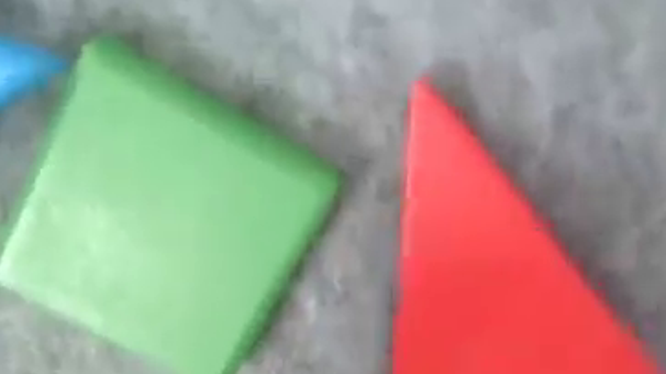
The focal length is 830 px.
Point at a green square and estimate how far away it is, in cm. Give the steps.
Pixel: (171, 213)
Edges: (42, 154), (288, 280)
Span in pixels = √((288 − 42)² + (280 − 154)²) = 276 px
Real span ≈ 3.5 cm
Depth = focal length × real span / span in pixels = 830 × 3.5 / 276 = 10.5 cm
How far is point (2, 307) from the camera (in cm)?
12.2
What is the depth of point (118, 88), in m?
0.103
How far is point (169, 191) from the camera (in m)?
0.107
